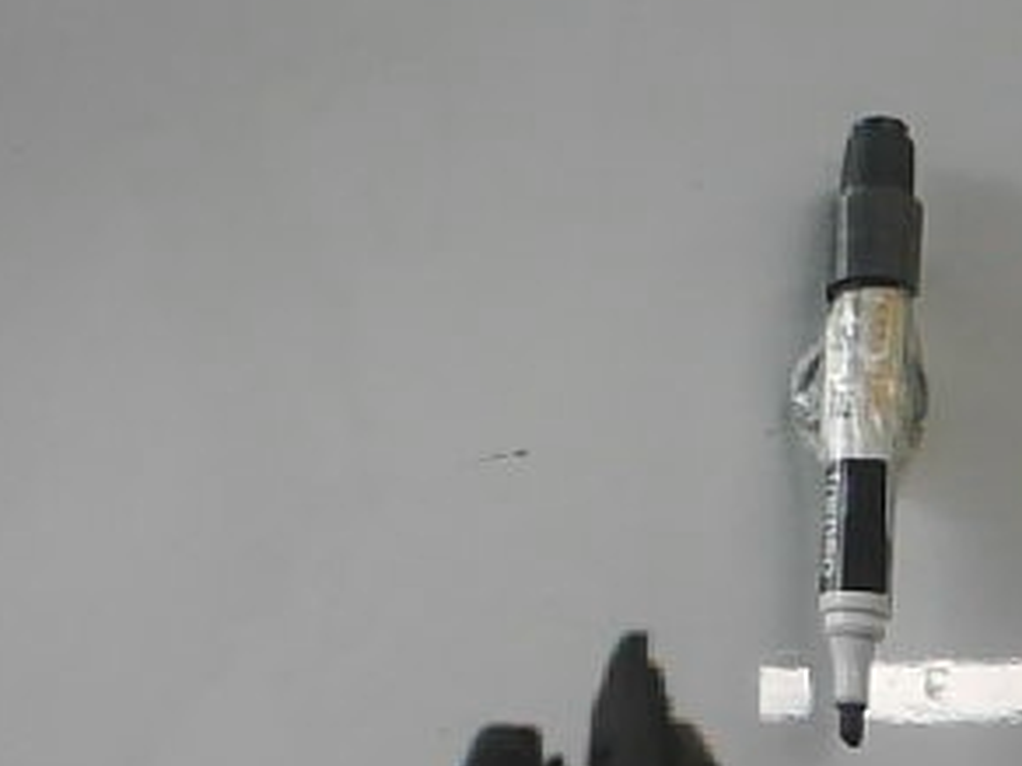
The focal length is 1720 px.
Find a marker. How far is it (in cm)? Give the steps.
Position in the image: (866, 358)
Edges: (871, 117), (871, 659)
Span in the image = 659 − 117 = 542 px
Actual span ≈ 11.9 cm
Depth = focal length × actual span / span in the image = 1720 × 11.9 / 542 = 37.8 cm
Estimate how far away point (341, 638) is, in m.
0.377
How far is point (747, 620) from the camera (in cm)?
37.6
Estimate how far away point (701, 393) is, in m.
0.388
